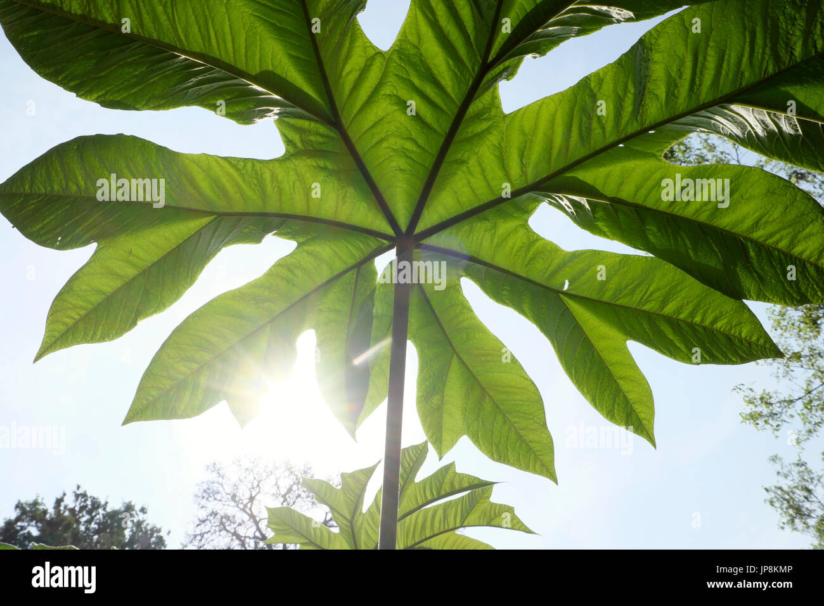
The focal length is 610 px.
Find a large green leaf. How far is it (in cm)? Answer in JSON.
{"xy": [414, 511], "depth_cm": 81.4}
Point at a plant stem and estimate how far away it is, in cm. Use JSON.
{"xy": [395, 406], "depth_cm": 46.3}
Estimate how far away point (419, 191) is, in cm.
52.1
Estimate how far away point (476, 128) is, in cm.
49.3
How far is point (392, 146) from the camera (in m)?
0.500
